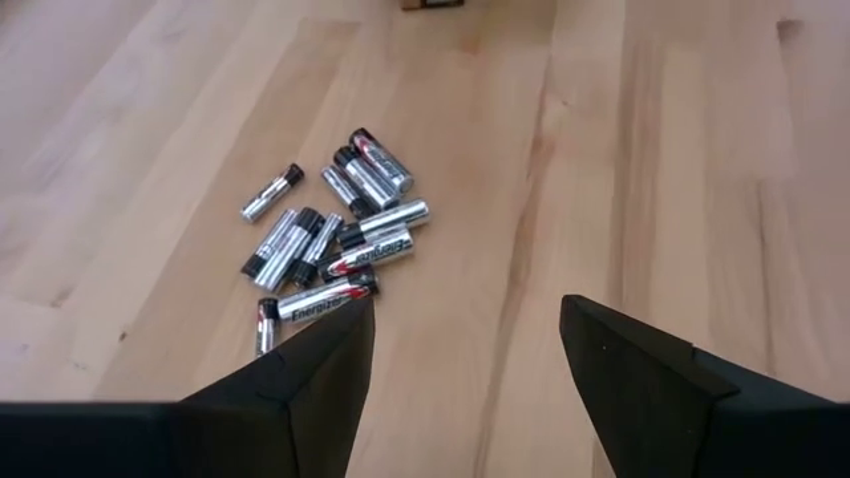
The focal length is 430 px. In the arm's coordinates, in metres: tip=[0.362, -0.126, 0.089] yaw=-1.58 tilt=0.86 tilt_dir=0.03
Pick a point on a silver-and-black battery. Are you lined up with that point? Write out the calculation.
Silver-and-black battery: pixel (379, 191)
Where the gripper would land, going straight down: (463, 391)
Offset right in the image ≈ -0.042 m
Offset up in the image ≈ 0.105 m
Image right, in the arm's axes = (cos(yaw), sin(yaw)) = (cos(-1.58), sin(-1.58)) = (-0.009, -1.000)
Image up, in the arm's axes = (-sin(yaw), cos(yaw)) = (1.000, -0.009)
Move = offset right * image right + offset up * image up = -0.042 * (-0.009, -1.000) + 0.105 * (1.000, -0.009) = (0.105, 0.041) m
New position = tip + move = (0.362, -0.126) + (0.105, 0.041) = (0.467, -0.085) m
Distance to move = sqrt(0.105^2 + 0.041^2) = 0.113 m
Lined up (within 0.02 m)? 0.113 >= 0.02, so no
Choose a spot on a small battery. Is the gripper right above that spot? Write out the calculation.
Small battery: pixel (355, 203)
Where the gripper would land, going straight down: (463, 391)
Offset right in the image ≈ -0.056 m
Offset up in the image ≈ 0.099 m
Image right, in the arm's axes = (cos(yaw), sin(yaw)) = (cos(-1.58), sin(-1.58)) = (-0.009, -1.000)
Image up, in the arm's axes = (-sin(yaw), cos(yaw)) = (1.000, -0.009)
Move = offset right * image right + offset up * image up = -0.056 * (-0.009, -1.000) + 0.099 * (1.000, -0.009) = (0.100, 0.055) m
New position = tip + move = (0.362, -0.126) + (0.100, 0.055) = (0.462, -0.071) m
Distance to move = sqrt(0.100^2 + 0.055^2) = 0.114 m
Lined up (within 0.02 m)? 0.114 >= 0.02, so no
